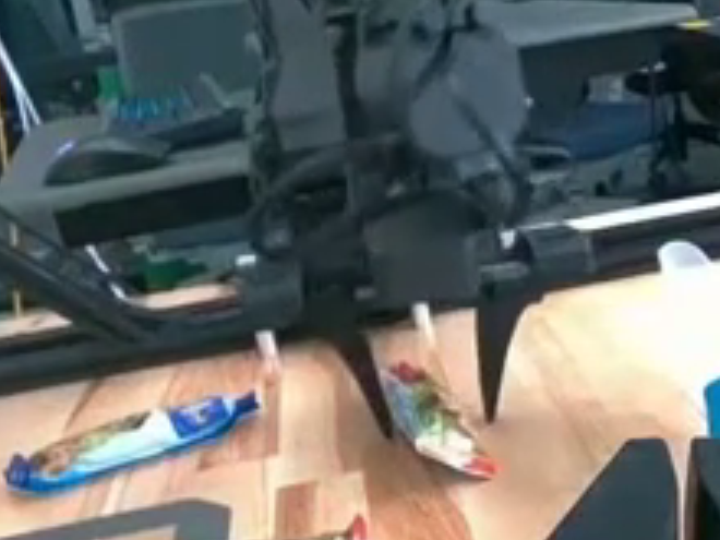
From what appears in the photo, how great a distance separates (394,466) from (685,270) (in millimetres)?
302

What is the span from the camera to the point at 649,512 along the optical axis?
0.267ft

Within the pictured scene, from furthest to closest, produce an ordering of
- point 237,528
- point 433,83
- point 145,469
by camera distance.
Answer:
point 145,469 → point 237,528 → point 433,83

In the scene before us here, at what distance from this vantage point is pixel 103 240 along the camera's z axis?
1.161 m

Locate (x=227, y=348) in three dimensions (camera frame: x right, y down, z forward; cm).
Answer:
(-8.8, 5.6, 77.7)

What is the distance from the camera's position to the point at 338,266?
0.559m

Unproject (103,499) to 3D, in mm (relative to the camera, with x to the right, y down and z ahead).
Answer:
(-129, 119, 584)

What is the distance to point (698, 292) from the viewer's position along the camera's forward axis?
0.705 metres

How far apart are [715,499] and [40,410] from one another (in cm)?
69.2

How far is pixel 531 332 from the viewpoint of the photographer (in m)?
0.698

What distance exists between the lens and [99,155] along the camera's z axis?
1.198 meters

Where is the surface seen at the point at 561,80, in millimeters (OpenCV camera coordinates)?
(228, -214, 1182)

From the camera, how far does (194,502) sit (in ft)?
1.830

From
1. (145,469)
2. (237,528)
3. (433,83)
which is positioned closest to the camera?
(433,83)

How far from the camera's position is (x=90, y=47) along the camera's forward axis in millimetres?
3757

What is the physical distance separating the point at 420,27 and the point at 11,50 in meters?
3.573

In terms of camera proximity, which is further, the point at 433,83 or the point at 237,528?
the point at 237,528

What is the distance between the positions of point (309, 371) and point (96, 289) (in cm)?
17.6

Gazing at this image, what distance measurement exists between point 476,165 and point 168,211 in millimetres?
732

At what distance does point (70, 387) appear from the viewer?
763mm

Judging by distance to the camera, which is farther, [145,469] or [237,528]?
[145,469]

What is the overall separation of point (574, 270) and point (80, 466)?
0.285 metres
